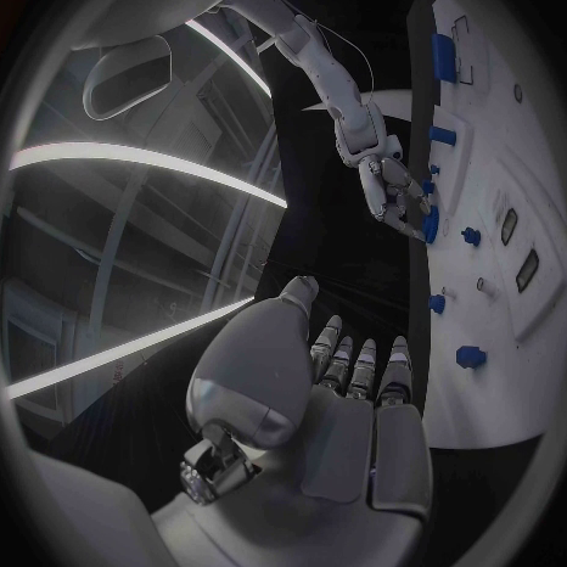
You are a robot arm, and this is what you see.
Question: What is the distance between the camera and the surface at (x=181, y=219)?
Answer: 1.89 m

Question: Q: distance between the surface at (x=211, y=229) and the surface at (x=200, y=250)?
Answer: 0.29 m

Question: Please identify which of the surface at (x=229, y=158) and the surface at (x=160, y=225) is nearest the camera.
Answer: the surface at (x=160, y=225)

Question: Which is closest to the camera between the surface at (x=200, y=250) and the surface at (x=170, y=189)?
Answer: the surface at (x=170, y=189)

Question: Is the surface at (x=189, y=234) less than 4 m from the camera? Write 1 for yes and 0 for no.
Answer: 1

